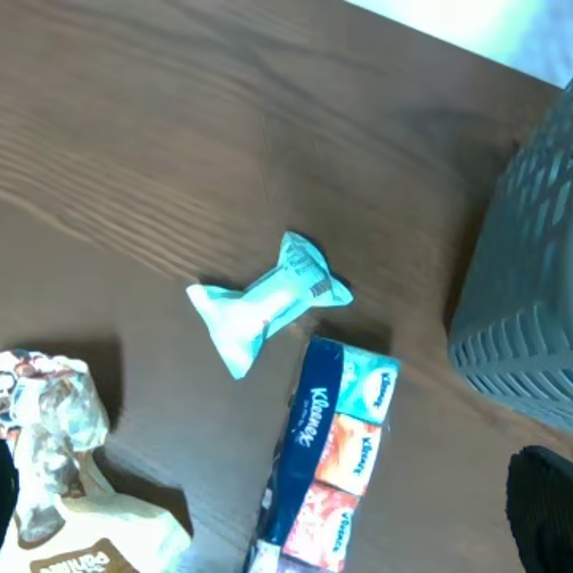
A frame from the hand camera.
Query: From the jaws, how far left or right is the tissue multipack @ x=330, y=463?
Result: Right 5.2 cm
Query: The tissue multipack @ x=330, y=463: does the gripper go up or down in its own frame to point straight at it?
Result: Down
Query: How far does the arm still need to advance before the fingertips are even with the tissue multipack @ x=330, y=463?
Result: 21.5 cm
